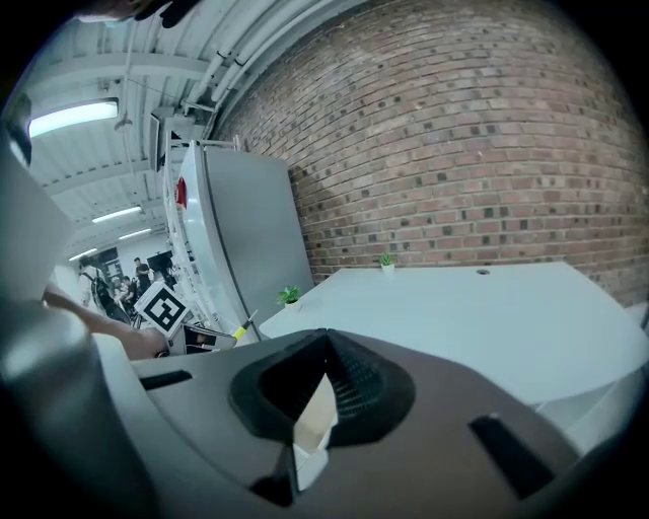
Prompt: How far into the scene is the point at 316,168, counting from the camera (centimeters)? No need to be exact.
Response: 83 centimeters.

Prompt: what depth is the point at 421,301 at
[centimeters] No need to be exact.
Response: 43 centimeters.

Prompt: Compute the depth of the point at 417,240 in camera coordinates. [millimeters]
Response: 658 millimeters.

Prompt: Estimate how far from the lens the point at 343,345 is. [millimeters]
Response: 85 millimeters.

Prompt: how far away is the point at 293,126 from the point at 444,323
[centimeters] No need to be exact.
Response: 125 centimeters.

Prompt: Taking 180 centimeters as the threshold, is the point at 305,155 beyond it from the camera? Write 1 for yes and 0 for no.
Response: 0

